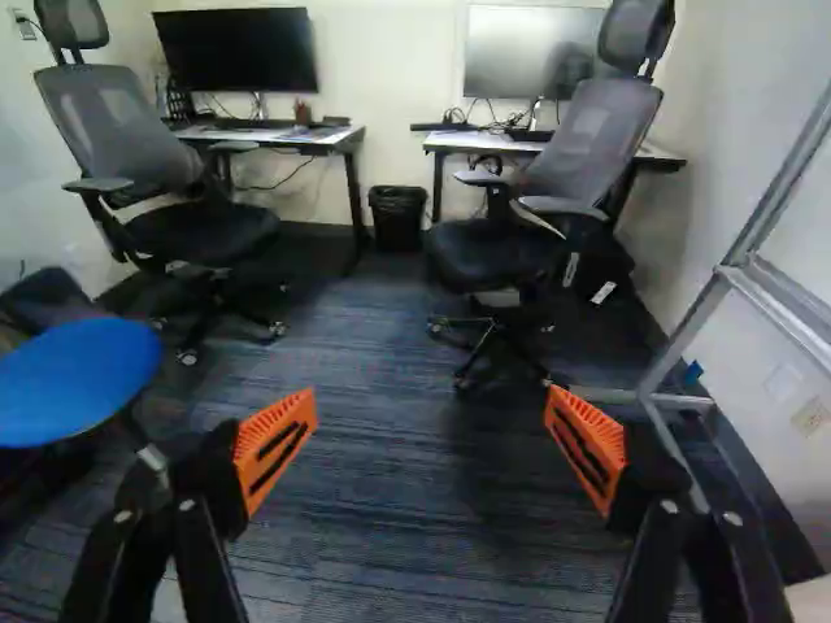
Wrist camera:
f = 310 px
Query: Find the true width of the black bin. Give it in m.
Result: I'd say 0.32 meters.
Query: Where along the depth axis is the high-backed chair, counting from the camera? Give it in m.
Result: Roughly 0.94 meters.
Query: Looking at this photo, what's the depth of the dark monitor? Give it in m.
Result: Close to 1.60 meters.
